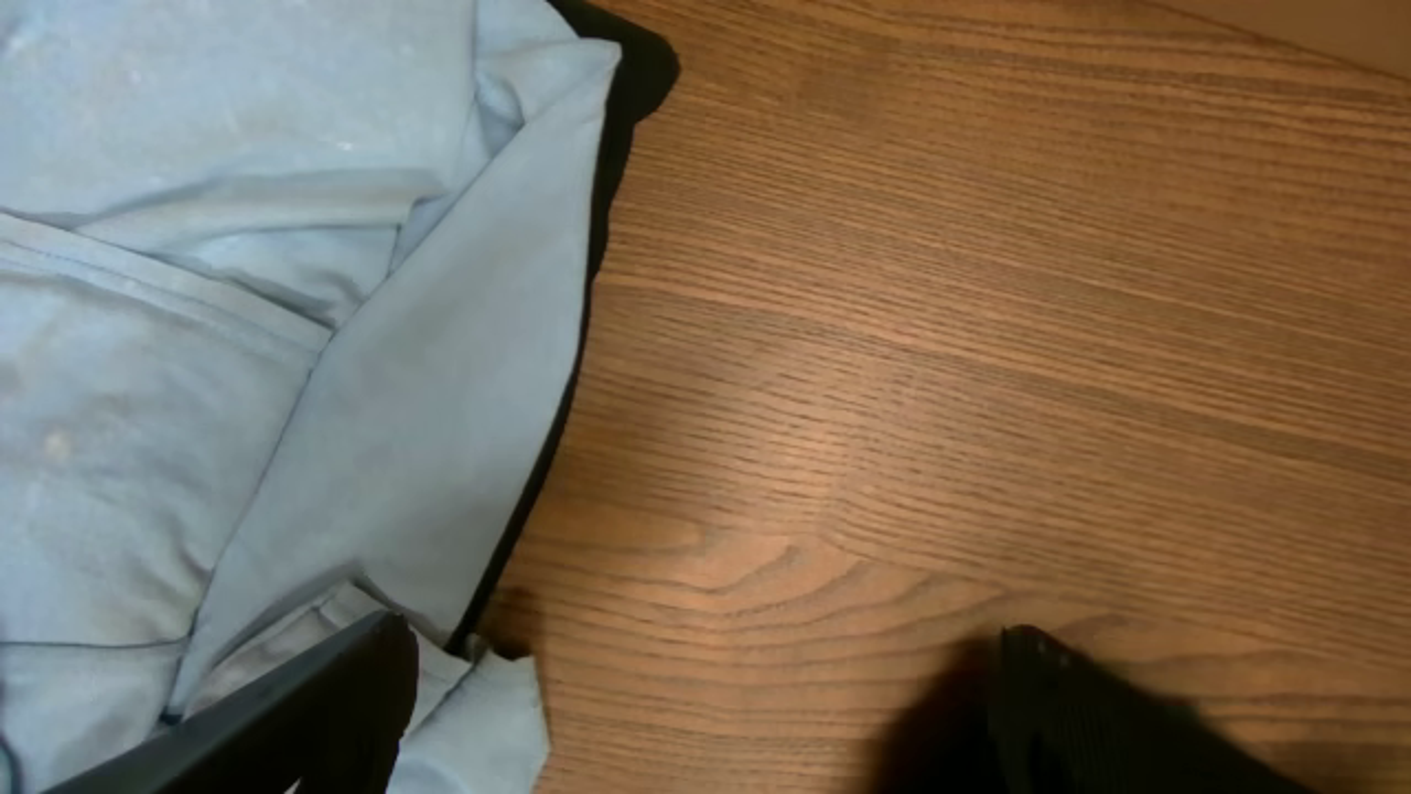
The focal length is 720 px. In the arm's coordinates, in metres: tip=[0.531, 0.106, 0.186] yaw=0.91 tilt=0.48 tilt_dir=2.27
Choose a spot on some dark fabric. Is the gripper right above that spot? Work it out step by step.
Dark fabric: pixel (649, 67)
Spot straight below the gripper: (652, 488)
Offset right in the picture: about -0.004 m
Offset up in the picture: about 0.162 m
Picture right, in the arm's axes = (cos(yaw), sin(yaw)) = (cos(0.91), sin(0.91)) = (0.614, 0.790)
Picture up, in the arm's axes = (-sin(yaw), cos(yaw)) = (-0.790, 0.614)
Move = offset right * picture right + offset up * picture up = -0.004 * (0.614, 0.790) + 0.162 * (-0.790, 0.614) = (-0.130, 0.096) m
New position = tip + move = (0.531, 0.106) + (-0.130, 0.096) = (0.401, 0.202) m
Distance to move = sqrt((-0.130)^2 + 0.096^2) = 0.162 m
Lined up (within 0.02 m)? 0.162 >= 0.02, so no
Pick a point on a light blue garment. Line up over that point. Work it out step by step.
Light blue garment: pixel (296, 166)
Spot straight below the gripper: (652, 488)
Offset right in the picture: about -0.125 m
Offset up in the picture: about 0.114 m
Picture right, in the arm's axes = (cos(yaw), sin(yaw)) = (cos(0.91), sin(0.91)) = (0.614, 0.790)
Picture up, in the arm's axes = (-sin(yaw), cos(yaw)) = (-0.790, 0.614)
Move = offset right * picture right + offset up * picture up = -0.125 * (0.614, 0.790) + 0.114 * (-0.790, 0.614) = (-0.167, -0.029) m
New position = tip + move = (0.531, 0.106) + (-0.167, -0.029) = (0.364, 0.077) m
Distance to move = sqrt((-0.167)^2 + (-0.029)^2) = 0.169 m
Already lined up (within 0.02 m)? 0.169 >= 0.02, so no
